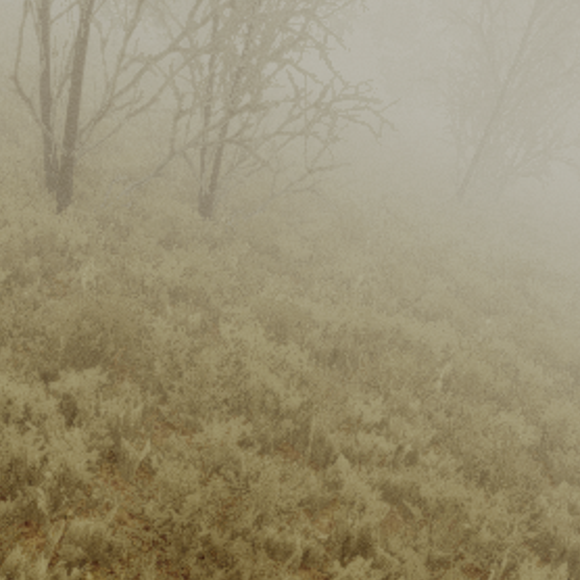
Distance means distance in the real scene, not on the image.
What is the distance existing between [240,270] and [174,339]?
8.09 feet

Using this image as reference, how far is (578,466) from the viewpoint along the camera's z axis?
5868 millimetres

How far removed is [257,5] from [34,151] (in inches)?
142

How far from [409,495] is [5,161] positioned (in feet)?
22.9

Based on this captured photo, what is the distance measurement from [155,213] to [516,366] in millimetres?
4955

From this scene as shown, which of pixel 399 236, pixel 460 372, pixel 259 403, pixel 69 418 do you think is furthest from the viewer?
pixel 399 236

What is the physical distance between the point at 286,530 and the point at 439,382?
290 cm

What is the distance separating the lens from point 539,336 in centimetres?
850

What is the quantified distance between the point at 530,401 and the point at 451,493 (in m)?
2.65

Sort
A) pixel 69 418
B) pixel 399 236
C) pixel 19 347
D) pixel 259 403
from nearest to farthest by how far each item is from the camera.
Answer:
pixel 69 418 → pixel 259 403 → pixel 19 347 → pixel 399 236

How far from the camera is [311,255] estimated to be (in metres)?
10.3

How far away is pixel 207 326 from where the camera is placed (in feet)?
23.5

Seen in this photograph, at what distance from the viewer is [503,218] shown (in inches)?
708

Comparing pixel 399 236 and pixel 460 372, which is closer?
pixel 460 372

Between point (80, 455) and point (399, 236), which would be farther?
point (399, 236)

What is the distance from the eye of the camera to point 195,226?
30.9 feet

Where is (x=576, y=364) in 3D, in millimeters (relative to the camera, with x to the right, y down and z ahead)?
(4054, 1042, 8765)

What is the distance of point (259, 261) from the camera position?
910cm

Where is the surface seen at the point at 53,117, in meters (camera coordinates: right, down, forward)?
(-2.52, -1.87, 8.58)

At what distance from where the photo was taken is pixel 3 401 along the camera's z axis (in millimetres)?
4580

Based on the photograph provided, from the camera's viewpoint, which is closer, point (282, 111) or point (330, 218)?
point (330, 218)

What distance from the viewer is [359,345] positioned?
24.3 feet

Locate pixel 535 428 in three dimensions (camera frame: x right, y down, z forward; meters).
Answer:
(2.54, 1.44, 6.47)
